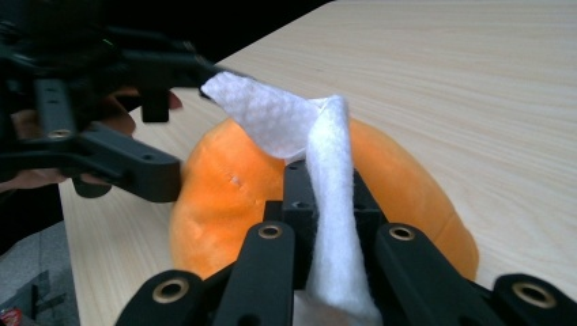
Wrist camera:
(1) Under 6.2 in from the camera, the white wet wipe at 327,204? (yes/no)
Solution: yes
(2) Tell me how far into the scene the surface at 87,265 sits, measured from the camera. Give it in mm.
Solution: It's 246 mm away.
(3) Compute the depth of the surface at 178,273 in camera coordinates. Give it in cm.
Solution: Looks like 6.0 cm.
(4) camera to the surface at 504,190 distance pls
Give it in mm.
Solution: About 191 mm from the camera.
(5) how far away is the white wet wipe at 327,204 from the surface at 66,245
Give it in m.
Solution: Looks like 1.691 m.
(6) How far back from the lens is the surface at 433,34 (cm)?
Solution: The surface at 433,34 sits about 38.5 cm away.
